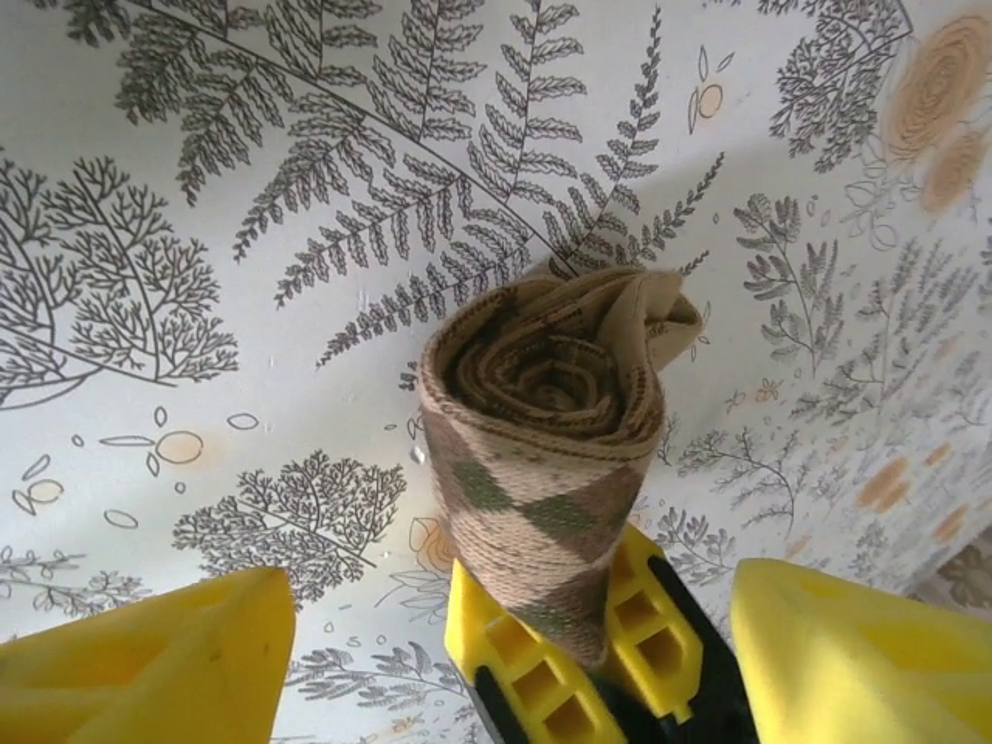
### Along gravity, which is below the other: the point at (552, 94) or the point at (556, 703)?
It's the point at (552, 94).

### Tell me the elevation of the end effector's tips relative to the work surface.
I'd estimate 2.7 inches.

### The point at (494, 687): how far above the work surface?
Its height is 2.1 inches.

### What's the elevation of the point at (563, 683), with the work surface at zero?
Its height is 2.4 inches.

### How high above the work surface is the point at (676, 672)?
It's 2.8 inches up.

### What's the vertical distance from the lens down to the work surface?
It's 4.4 inches up.

